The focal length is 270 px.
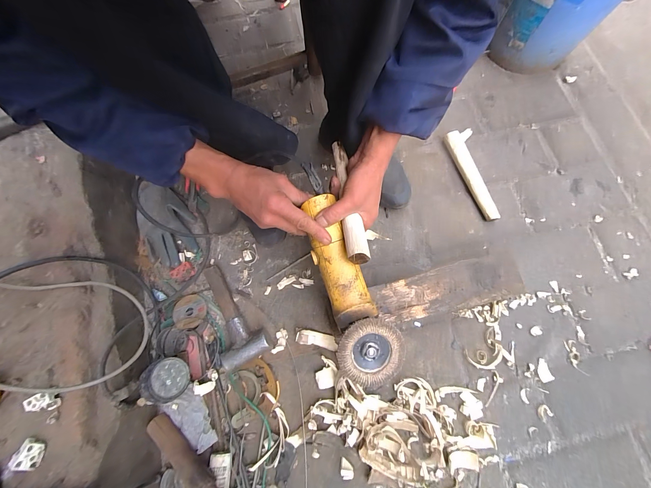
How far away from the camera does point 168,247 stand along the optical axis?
1.852 feet

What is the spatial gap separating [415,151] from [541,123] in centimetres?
32.6

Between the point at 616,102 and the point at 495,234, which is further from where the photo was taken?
the point at 616,102

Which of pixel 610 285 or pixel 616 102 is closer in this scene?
pixel 610 285

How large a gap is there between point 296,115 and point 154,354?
0.60m

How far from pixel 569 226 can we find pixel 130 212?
93.6 cm

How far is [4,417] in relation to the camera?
371mm

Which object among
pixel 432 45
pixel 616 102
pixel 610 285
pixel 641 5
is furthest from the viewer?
pixel 641 5

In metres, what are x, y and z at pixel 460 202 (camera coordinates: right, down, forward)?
(0.301, -0.094, 0.610)

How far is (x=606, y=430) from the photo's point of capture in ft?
1.61

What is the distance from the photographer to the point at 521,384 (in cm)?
50.8

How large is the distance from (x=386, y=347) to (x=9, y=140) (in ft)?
2.34

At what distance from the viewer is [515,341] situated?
52.3cm

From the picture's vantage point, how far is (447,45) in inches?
12.03

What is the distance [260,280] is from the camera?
0.57 metres

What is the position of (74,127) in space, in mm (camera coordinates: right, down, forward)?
(-269, -125, 293)

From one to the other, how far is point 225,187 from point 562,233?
68.1 centimetres

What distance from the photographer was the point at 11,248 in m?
0.43

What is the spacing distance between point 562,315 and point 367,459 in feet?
1.51

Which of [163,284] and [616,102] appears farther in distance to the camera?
[616,102]

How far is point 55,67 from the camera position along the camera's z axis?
243 mm

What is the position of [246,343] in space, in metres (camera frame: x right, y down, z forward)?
(-0.146, 0.183, 0.503)

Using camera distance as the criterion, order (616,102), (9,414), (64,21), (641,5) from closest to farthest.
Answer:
(64,21) → (9,414) → (616,102) → (641,5)
